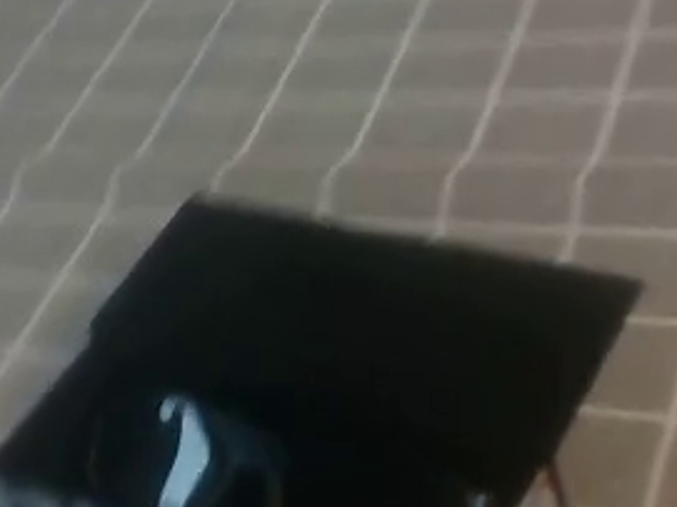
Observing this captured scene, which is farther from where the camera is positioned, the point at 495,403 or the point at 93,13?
the point at 93,13

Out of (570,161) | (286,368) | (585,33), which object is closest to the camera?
(286,368)

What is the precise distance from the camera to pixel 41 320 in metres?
0.587

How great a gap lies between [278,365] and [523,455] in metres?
0.088

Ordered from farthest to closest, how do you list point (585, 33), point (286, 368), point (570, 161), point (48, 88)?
point (48, 88) > point (585, 33) > point (570, 161) > point (286, 368)

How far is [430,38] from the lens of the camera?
2.127 ft

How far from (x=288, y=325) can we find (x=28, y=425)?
89 millimetres

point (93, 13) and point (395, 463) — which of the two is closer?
point (395, 463)

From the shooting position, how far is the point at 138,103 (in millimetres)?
686

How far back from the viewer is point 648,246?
512mm

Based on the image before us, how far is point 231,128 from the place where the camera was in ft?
2.122

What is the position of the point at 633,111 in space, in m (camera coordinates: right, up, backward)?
(0.111, 0.054, -0.571)

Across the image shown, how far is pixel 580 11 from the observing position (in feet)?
2.066

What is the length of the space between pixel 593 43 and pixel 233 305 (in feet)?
0.689

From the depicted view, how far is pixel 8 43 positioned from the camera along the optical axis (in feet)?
2.502

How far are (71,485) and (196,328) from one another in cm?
6.7

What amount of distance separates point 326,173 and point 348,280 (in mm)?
127

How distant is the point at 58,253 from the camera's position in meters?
0.617

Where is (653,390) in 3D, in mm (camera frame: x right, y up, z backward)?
(97, -42, -465)

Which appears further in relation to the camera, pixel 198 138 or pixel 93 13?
pixel 93 13

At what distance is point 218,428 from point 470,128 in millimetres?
196

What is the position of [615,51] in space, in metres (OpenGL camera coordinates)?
(0.110, 0.080, -0.603)

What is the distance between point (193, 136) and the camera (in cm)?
65.2
